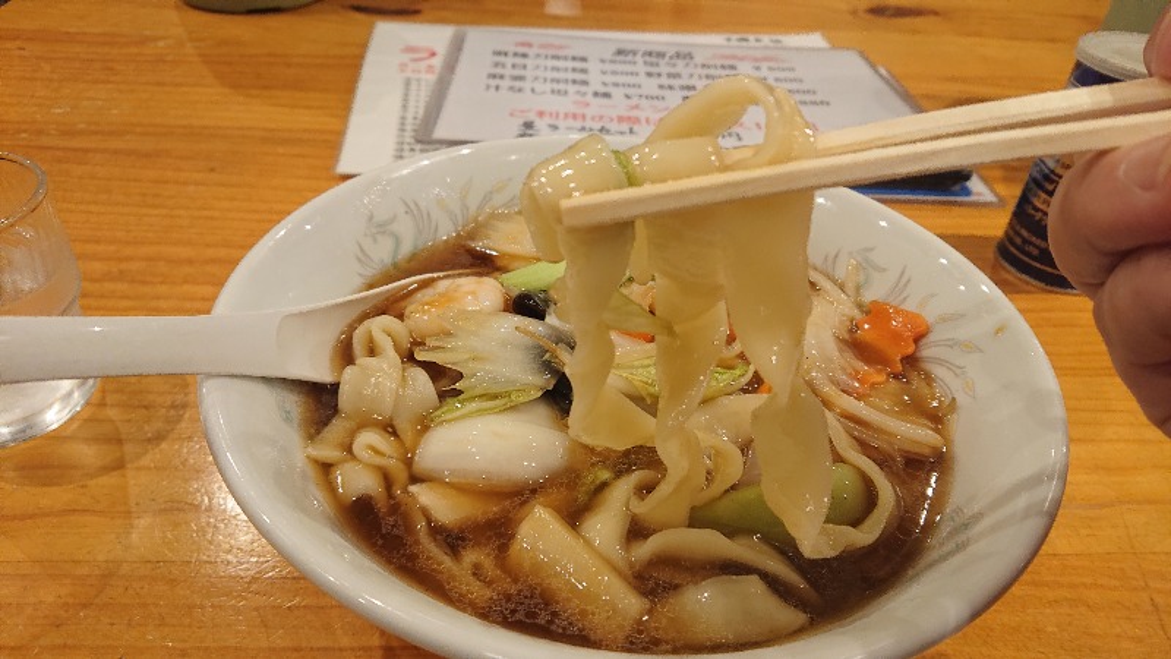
How wide does the hand have to open to take the sliced carrot located at (887, 336)? I need it in meters. Return JSON. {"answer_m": 0.021}
Next, the distance between the squid piece located at (725, 614) and the shrimp located at (450, 300). I need it in meters. Return JSON. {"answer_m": 0.115}
Camera-to-shrimp range? I need it in meters. Return JSON. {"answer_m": 0.274}
